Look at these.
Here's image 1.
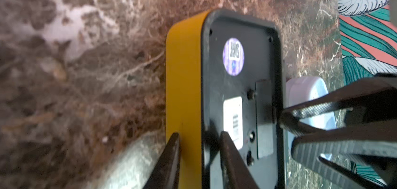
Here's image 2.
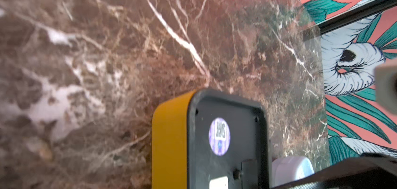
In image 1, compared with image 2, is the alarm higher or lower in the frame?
higher

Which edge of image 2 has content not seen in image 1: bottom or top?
top

